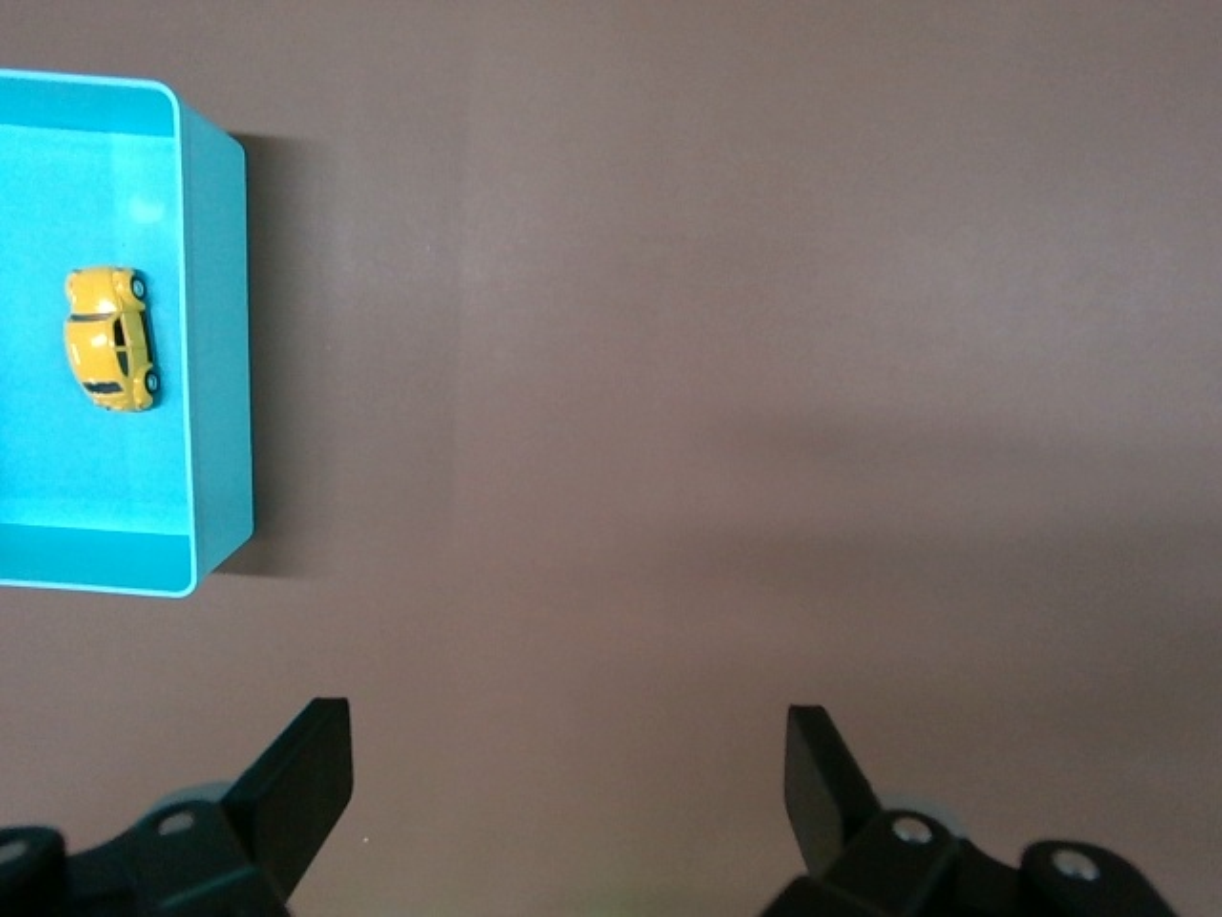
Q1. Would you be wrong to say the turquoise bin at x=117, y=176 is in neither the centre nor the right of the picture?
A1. No.

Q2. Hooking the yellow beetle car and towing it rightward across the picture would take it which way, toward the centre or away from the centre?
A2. Toward the centre.

